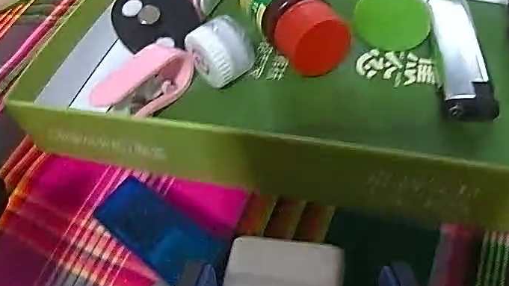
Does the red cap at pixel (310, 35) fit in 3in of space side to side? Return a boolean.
true
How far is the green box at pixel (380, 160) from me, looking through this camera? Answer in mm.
About 126mm from the camera.
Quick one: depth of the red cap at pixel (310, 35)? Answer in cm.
About 17cm.
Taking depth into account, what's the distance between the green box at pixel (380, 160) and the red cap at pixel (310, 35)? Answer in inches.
Close to 3in.
